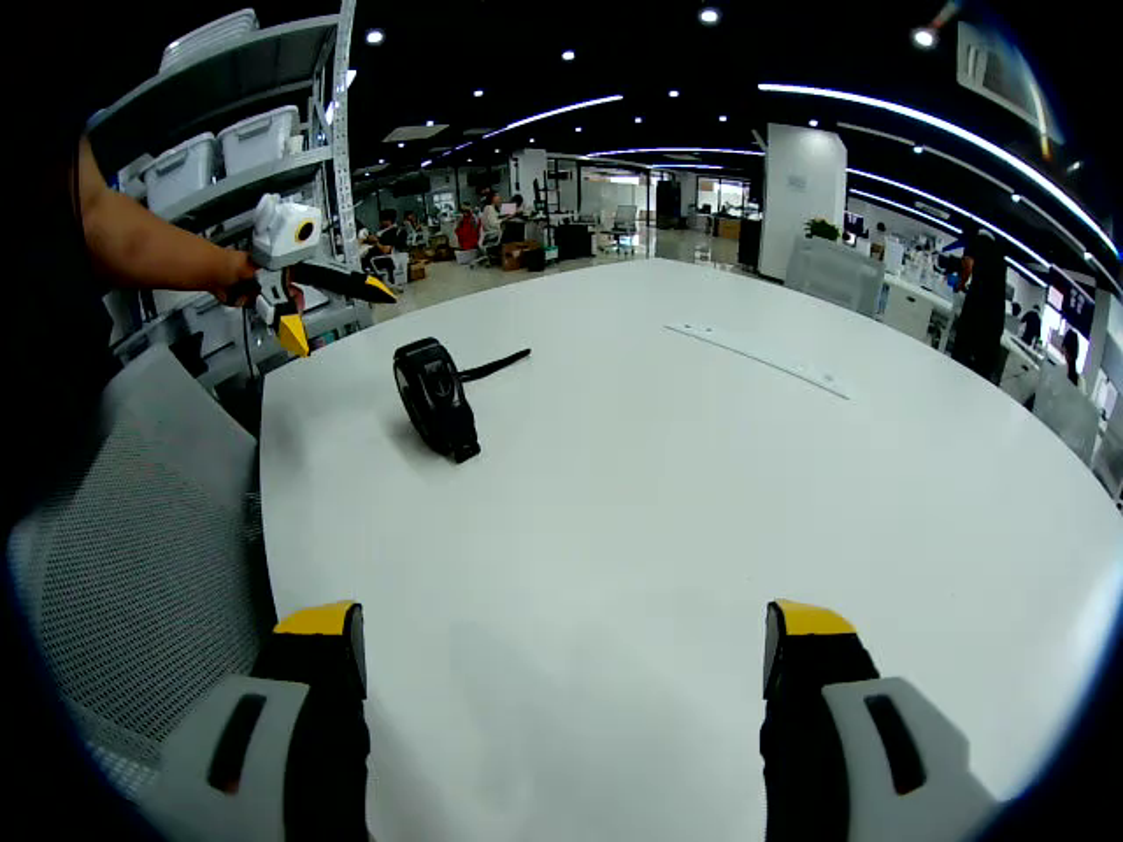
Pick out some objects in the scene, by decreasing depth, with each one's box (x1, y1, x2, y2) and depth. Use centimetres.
1. gray mesh chair: [607, 205, 639, 253]; 504.5 cm
2. cardboard box: [718, 219, 740, 240]; 493.9 cm
3. cardboard box: [502, 240, 540, 270]; 418.2 cm
4. green potted plant: [805, 218, 840, 242]; 246.4 cm
5. gray mesh chair: [784, 237, 883, 318]; 116.9 cm
6. white ruler: [665, 323, 851, 400]; 49.4 cm
7. black tape measure: [393, 337, 530, 463]; 27.8 cm

